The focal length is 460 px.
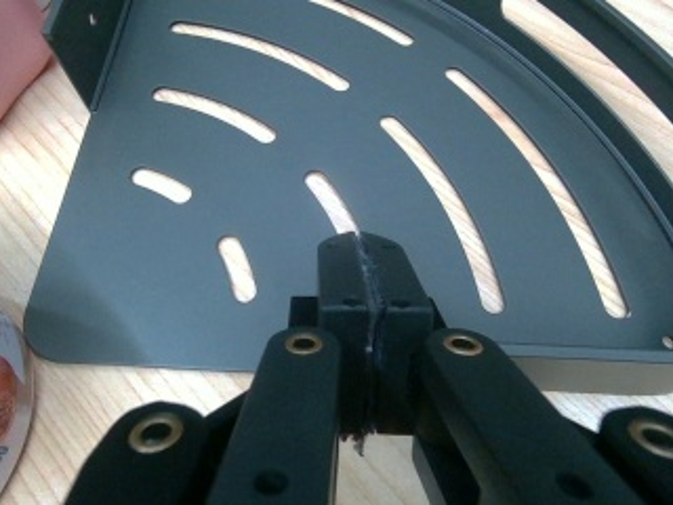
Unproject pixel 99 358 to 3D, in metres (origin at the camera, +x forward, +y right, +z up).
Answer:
(0.136, -0.073, -0.033)

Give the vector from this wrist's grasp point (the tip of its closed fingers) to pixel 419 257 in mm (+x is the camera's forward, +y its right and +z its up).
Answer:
(45, 26, 7)

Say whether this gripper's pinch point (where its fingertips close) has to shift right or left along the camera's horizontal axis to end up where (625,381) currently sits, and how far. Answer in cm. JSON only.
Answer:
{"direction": "right", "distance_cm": 6.3}

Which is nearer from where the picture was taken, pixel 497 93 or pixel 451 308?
pixel 451 308

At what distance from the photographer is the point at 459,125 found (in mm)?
184

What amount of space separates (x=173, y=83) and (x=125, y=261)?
82 millimetres

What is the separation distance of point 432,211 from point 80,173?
0.130 m

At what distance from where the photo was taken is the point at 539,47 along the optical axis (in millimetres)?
191

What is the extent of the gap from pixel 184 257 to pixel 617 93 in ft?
0.619

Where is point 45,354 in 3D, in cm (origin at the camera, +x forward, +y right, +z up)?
(13.5, -9.0, -3.2)

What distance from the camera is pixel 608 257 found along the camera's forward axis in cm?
16.3

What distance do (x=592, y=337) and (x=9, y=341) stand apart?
0.177 metres

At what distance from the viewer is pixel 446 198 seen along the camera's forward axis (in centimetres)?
16.9

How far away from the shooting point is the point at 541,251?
16.2 cm

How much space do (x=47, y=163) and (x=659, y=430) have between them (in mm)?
194

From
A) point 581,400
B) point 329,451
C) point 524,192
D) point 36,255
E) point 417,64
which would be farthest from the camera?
point 417,64

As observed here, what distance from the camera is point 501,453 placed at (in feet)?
0.173

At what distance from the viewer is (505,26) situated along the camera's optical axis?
196 millimetres

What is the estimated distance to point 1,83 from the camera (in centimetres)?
16.7

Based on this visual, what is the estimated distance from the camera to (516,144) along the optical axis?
0.599 feet

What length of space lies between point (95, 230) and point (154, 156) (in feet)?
0.117

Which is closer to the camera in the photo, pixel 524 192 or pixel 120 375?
pixel 120 375

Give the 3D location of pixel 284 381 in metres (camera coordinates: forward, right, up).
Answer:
(0.066, -0.008, -0.019)

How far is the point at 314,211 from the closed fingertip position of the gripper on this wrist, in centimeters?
5.7

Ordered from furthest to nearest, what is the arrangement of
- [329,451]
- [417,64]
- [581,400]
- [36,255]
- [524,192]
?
[417,64] > [524,192] > [36,255] > [581,400] > [329,451]

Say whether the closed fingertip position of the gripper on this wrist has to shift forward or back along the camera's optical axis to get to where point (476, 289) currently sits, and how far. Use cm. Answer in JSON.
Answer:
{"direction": "forward", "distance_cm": 4.1}

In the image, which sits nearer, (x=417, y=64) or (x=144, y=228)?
(x=144, y=228)
